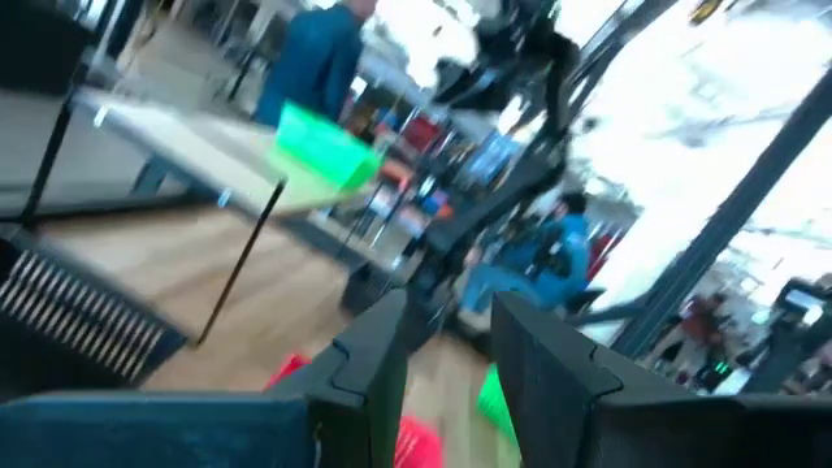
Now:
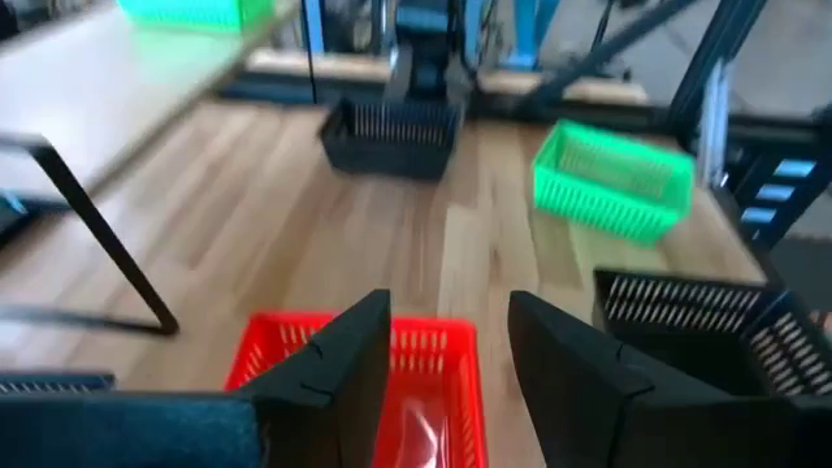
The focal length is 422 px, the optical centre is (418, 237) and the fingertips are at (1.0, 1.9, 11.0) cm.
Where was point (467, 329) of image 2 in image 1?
[434, 440]
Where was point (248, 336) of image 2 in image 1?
[288, 362]
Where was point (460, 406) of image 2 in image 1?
out of view
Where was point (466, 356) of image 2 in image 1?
[429, 461]
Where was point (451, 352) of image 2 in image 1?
[418, 455]
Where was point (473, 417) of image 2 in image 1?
out of view
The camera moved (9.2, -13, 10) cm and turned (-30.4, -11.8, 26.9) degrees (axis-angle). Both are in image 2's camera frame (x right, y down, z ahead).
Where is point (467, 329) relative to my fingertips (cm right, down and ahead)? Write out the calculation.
Same point in image 1: (434, 440)
Lens distortion: small
Corrected for the turn = (434, 440) rotated by (30.4, 11.8, -26.9) degrees = (553, 165)
Shift in y = 165 - 329 = -164 px
Pixels from centre = 165 - 237 = -72 px
Depth = (focal length * move down - pixels from centre * move ahead) / shift = (422 * (-13) - (-72) * 10) / (-164) = (-5486 - (-720)) / (-164) = -4766 / (-164) = 29.1 cm
Right of the camera = (x - centre x) * depth / focal length = (467 - 418) * 29.1 / 422 = 3.4 cm
Down from the camera = (y - centre y) * depth / focal length = (329 - 237) * 29.1 / 422 = 6.3 cm
Offset = (right, down, depth) - fingertips = (3.4, 6.3, 29.1) - (1.0, 1.9, 11.0) = (2.4, 4.4, 18.1) cm
Between the fingers? no
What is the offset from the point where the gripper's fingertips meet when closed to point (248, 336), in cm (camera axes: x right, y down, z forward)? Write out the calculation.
Same point in image 1: (288, 362)
Lens distortion: small
Corrected for the turn = (288, 362) rotated by (30.4, 11.8, -26.9) degrees = (395, 162)
Shift in y = 162 - 336 = -174 px
Pixels from centre = 162 - 237 = -75 px
Depth = (focal length * move down - pixels from centre * move ahead) / shift = (422 * (-13) - (-75) * 10) / (-174) = (-5486 - (-750)) / (-174) = -4736 / (-174) = 27.2 cm
Right of the camera = (x - centre x) * depth / focal length = (248 - 418) * 27.2 / 422 = -11.0 cm
Down from the camera = (y - centre y) * depth / focal length = (336 - 237) * 27.2 / 422 = 6.4 cm
Offset = (right, down, depth) - fingertips = (-11.0, 6.4, 27.2) - (1.0, 1.9, 11.0) = (-12.0, 4.5, 16.2) cm
Between the fingers? no
